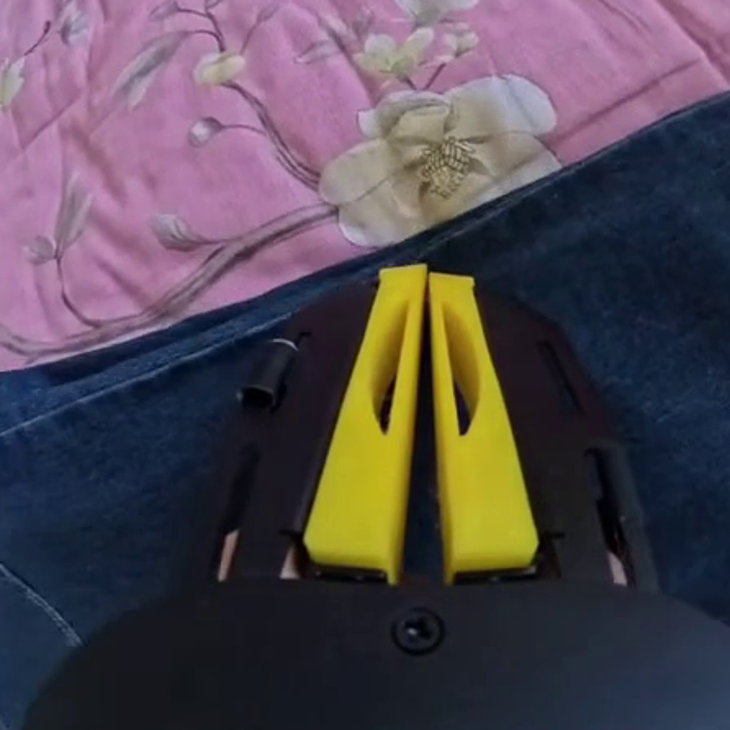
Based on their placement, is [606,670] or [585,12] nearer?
[606,670]

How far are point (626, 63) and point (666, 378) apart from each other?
5.47 inches

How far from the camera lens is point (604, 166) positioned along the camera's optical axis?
139 mm

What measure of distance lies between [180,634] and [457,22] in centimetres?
23.0

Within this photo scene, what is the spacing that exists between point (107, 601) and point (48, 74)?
1.088 feet

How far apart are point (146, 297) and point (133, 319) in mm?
13

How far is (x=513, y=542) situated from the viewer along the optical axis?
66 millimetres

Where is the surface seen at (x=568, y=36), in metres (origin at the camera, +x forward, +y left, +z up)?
(0.156, -0.088, 0.144)

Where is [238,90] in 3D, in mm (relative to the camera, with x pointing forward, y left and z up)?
(194, 66, 128)

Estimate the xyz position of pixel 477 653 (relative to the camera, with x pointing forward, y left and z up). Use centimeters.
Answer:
(5.0, -1.2, -3.6)

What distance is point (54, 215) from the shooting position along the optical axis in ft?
0.778

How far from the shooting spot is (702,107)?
128mm

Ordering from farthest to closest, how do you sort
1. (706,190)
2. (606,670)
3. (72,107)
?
1. (72,107)
2. (706,190)
3. (606,670)

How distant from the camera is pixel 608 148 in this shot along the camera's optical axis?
0.140m

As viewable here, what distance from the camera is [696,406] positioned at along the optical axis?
0.137m

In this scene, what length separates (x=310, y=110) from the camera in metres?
0.183

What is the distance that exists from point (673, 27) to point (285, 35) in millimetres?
194

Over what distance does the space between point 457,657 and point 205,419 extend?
13.2 cm

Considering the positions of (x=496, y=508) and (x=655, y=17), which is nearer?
(x=496, y=508)

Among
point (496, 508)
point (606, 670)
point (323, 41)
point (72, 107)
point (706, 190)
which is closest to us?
point (606, 670)

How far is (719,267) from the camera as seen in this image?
0.127m

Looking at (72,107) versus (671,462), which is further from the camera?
(72,107)

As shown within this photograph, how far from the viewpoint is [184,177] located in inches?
7.81
